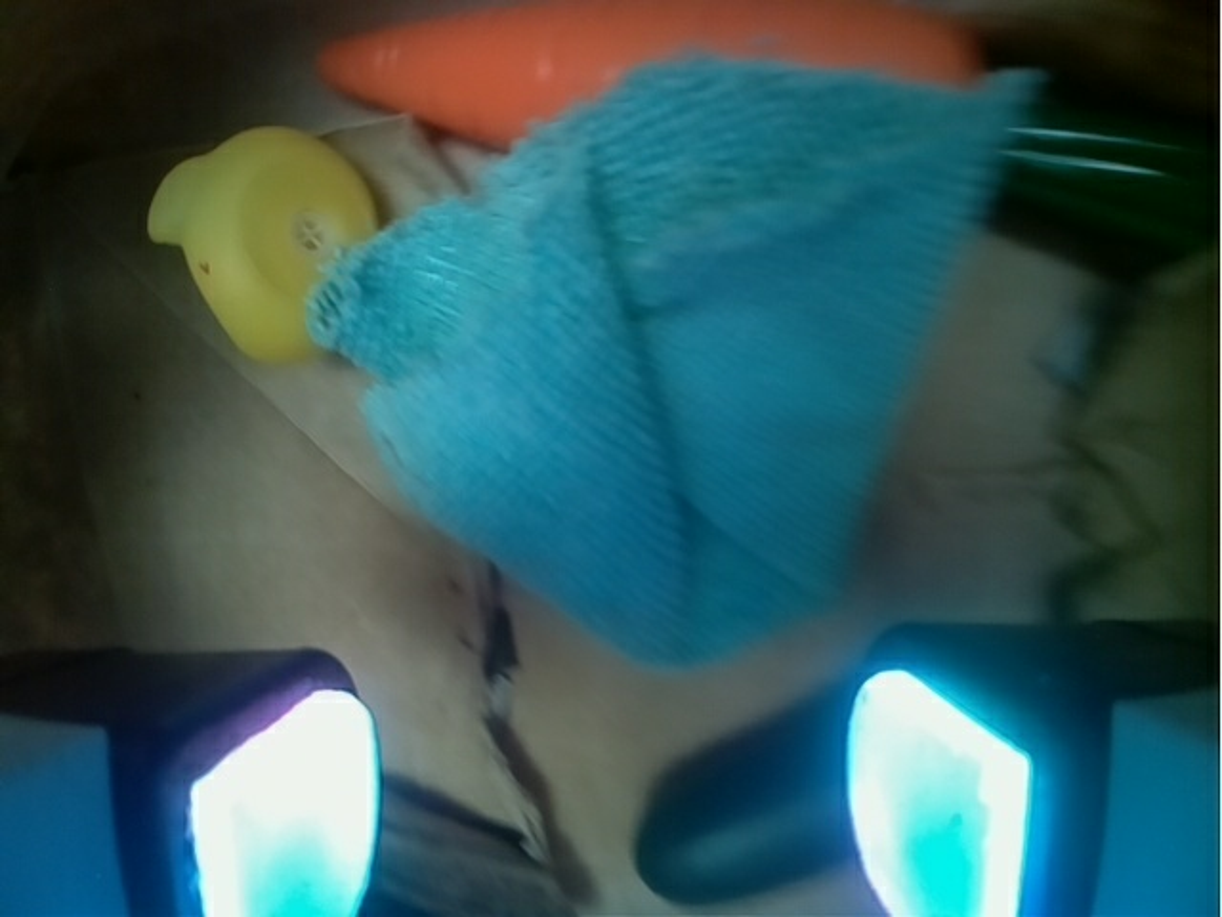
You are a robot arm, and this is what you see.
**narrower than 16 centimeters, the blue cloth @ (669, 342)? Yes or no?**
Yes.

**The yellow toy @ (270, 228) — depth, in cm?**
8.3 centimeters.

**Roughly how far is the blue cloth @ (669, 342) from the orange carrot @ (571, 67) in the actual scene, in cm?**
3.9 centimeters.

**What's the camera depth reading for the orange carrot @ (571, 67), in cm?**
8.1 centimeters.

